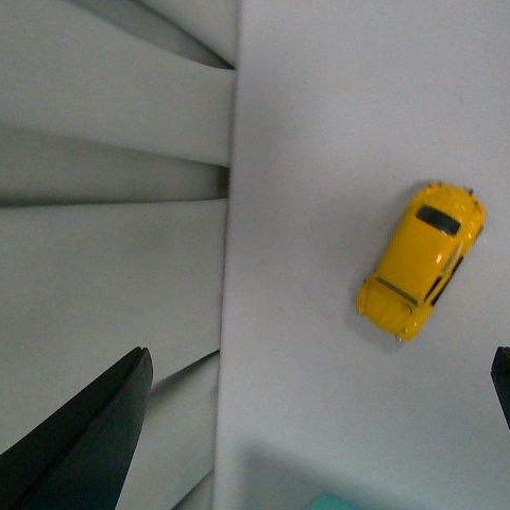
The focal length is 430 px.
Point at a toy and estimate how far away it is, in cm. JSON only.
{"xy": [439, 228], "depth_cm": 24.6}
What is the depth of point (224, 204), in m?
0.365
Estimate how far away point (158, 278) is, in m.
0.291
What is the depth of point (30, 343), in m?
0.205
